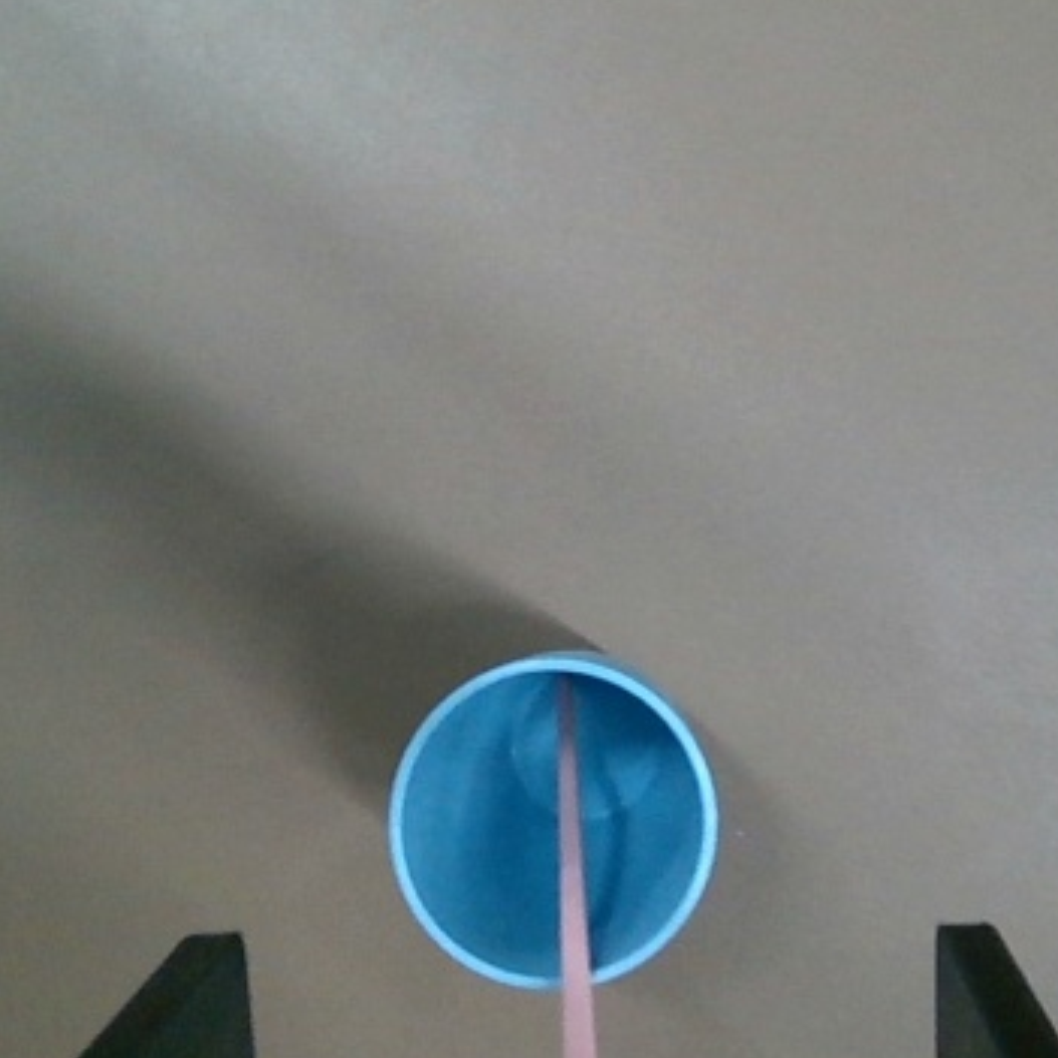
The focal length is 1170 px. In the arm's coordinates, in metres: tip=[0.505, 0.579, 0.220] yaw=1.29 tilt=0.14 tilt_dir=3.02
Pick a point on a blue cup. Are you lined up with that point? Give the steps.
Blue cup: at (471, 815)
Spot straight below the gripper: (652, 726)
Gap right in the image: about -0.051 m
Gap up in the image: about -0.019 m
Image right, in the arm's axes = (cos(yaw), sin(yaw)) = (cos(1.29), sin(1.29)) = (0.277, 0.961)
Image up, in the arm's axes = (-sin(yaw), cos(yaw)) = (-0.961, 0.277)
Move = gap right * image right + gap up * image up = -0.051 * (0.277, 0.961) + (-0.019) * (-0.961, 0.277) = (0.004, -0.054) m
New position = tip + move = (0.505, 0.579) + (0.004, -0.054) = (0.509, 0.525) m
Length of the move = sqrt(0.004^2 + (-0.054)^2) = 0.054 m
Lined up (within 0.02 m)? 0.054 >= 0.02, so no
